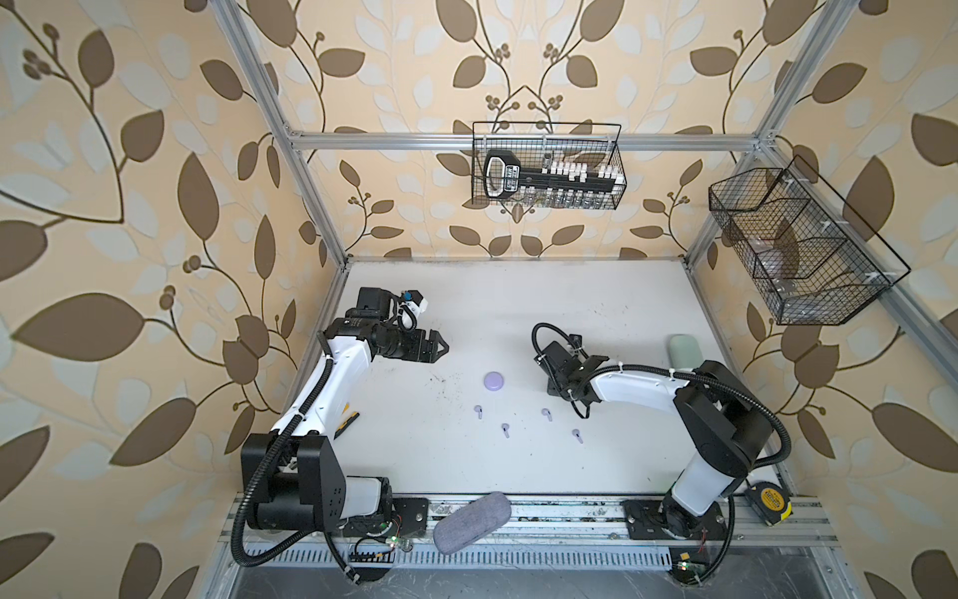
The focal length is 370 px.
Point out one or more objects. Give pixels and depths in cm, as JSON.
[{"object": "purple round charging case", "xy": [493, 381], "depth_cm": 94.1}, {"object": "black socket holder rail", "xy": [505, 176], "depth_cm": 84.9}, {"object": "grey felt glasses case", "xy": [487, 512], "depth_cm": 72.8}, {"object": "yellow black utility knife", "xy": [356, 414], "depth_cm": 89.2}, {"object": "yellow tape measure", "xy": [773, 503], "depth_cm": 74.3}]
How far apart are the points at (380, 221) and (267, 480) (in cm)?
86.1
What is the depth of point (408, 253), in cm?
124.9
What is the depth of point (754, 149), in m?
0.929
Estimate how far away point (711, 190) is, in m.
0.861
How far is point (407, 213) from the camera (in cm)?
112.9
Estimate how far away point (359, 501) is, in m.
0.589
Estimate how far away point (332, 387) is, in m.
0.493
